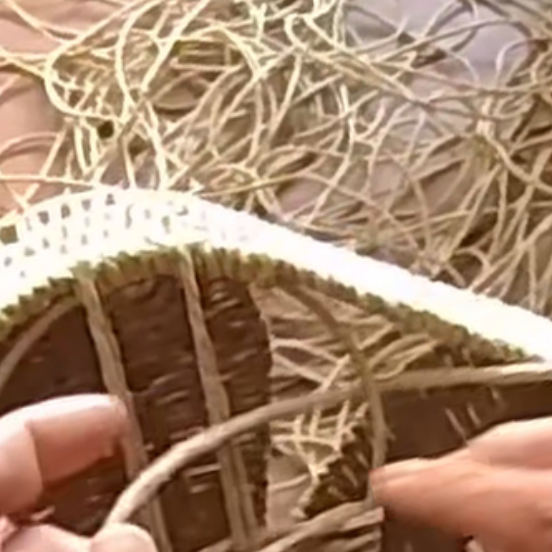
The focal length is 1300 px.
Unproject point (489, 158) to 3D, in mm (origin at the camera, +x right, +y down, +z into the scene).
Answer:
(170, -93, 1023)

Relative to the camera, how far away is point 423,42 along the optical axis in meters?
1.13

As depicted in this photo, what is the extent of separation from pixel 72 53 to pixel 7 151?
106mm

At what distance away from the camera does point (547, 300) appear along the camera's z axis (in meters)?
0.98

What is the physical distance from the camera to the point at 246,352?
1.531 feet

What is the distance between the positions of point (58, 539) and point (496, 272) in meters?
0.69

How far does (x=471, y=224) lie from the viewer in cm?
101.7

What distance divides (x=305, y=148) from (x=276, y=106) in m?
0.04

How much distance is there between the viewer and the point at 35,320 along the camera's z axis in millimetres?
344

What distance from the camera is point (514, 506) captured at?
302 millimetres

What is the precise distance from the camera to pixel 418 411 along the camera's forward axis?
0.49 metres

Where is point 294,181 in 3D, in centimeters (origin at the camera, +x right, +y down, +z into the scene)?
(1.5, -7.5, 103.0)

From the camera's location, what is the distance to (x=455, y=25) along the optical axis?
1143 mm

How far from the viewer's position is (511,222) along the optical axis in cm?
101.2

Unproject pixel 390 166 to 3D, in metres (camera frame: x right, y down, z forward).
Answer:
(0.088, -0.085, 0.999)
